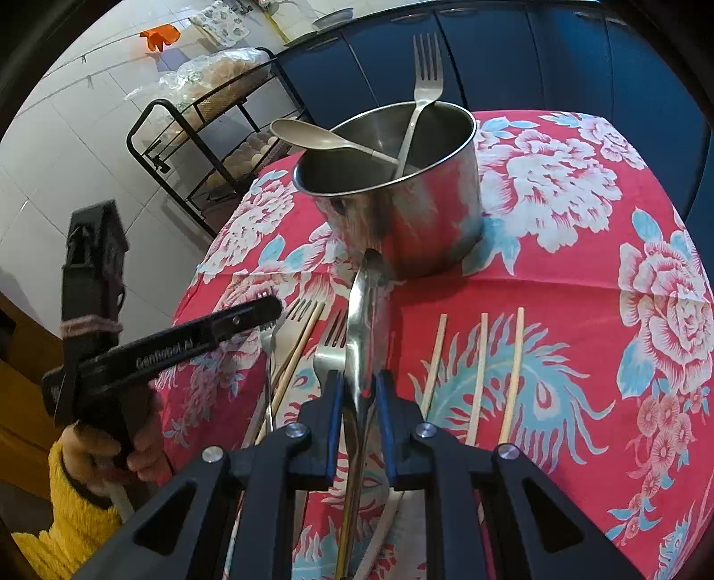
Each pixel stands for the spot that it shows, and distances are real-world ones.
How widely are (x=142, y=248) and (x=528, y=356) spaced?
768 millimetres

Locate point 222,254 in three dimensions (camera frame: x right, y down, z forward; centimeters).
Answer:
(-17.6, -7.3, 32.0)

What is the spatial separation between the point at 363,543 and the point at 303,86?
1.43m

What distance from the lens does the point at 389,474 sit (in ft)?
0.22

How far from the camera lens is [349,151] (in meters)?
0.18

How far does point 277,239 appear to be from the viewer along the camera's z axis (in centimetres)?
27.6

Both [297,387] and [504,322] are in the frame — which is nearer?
[504,322]

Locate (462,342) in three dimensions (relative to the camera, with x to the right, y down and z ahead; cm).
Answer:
(6.0, 1.8, 14.7)

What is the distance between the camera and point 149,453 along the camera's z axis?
0.411 ft

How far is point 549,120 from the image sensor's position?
0.693 feet

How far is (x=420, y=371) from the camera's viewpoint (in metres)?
0.15

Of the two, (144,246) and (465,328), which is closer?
(465,328)

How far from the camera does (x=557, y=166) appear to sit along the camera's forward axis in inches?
6.96

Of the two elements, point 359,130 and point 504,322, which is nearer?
point 504,322

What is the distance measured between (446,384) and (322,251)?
0.15 m

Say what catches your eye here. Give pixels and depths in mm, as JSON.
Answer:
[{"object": "beige spoon", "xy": [312, 135], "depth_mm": 169}, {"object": "metal spoon", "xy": [364, 321], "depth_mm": 132}, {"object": "steel pot", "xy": [401, 209], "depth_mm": 131}, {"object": "bench", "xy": [580, 285], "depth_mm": 129}, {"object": "fork", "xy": [422, 93], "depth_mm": 152}]

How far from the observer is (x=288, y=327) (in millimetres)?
203

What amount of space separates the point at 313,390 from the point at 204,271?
0.803ft
